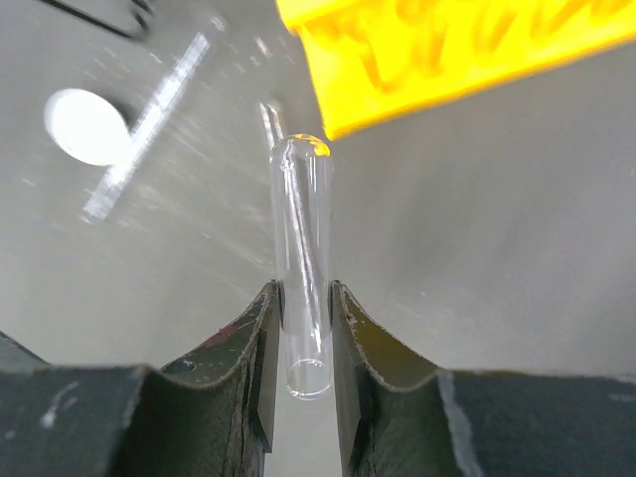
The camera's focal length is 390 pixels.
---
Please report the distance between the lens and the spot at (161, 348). 12.3 in.
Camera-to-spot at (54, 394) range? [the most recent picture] 1.3 in.
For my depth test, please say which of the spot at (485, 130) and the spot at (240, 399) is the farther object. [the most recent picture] The spot at (485, 130).
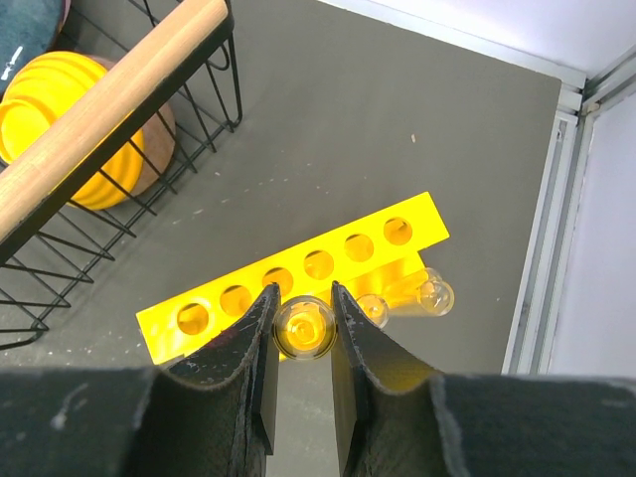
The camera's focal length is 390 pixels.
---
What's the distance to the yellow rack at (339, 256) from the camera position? 11.2 in.
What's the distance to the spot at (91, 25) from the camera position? 15.4 in.
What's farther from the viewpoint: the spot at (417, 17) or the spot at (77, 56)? The spot at (417, 17).
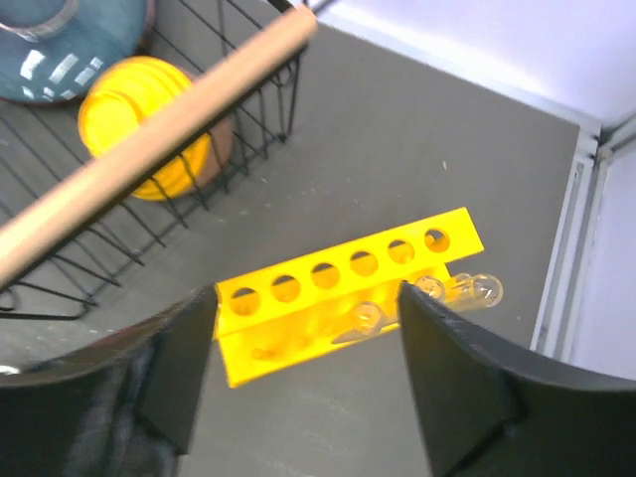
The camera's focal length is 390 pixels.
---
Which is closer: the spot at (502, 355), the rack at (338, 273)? The spot at (502, 355).
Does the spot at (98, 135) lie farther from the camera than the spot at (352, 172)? No.
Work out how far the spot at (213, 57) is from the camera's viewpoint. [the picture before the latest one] 16.0 in.
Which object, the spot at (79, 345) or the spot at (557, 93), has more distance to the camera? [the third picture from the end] The spot at (79, 345).
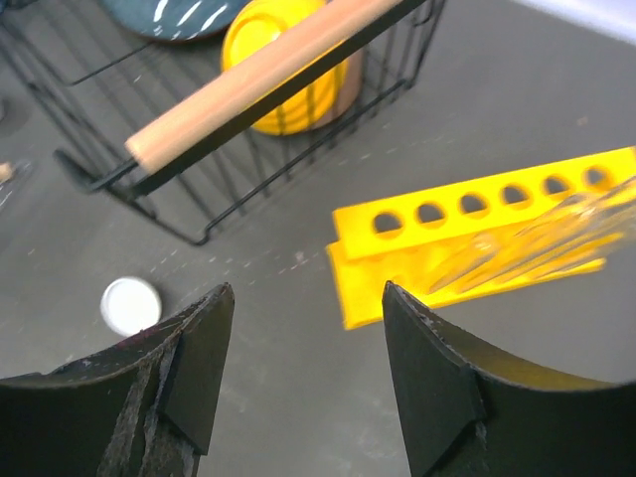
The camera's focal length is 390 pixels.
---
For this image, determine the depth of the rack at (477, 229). 10.7 in.
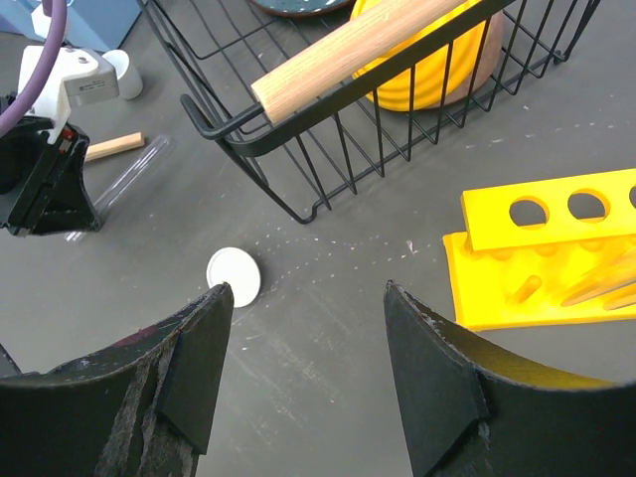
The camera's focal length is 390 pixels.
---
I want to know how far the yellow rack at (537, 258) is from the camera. 11.4 in.
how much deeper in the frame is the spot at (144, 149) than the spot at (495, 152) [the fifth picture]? 3.4 in.
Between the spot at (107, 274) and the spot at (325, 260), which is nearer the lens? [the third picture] The spot at (325, 260).
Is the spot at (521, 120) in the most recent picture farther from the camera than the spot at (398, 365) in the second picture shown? Yes.
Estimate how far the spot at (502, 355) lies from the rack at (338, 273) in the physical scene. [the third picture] 8.7 in.
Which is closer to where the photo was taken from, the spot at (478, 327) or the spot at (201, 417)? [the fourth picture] The spot at (201, 417).
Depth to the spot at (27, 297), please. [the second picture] 13.8 in.
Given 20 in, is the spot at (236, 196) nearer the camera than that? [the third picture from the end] Yes.
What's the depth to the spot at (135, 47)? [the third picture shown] 16.1 in.
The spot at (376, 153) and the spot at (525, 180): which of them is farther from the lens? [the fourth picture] The spot at (376, 153).
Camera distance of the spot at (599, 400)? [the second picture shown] 1.3 in.
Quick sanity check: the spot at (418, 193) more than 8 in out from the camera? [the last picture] Yes.
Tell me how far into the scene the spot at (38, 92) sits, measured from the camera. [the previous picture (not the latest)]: 16.5 in.
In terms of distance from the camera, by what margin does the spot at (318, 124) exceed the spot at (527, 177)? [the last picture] 2.2 in.
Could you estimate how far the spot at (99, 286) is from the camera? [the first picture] 12.4 in.
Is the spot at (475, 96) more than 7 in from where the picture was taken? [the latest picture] Yes.
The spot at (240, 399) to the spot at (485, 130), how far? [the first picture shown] 9.4 in.
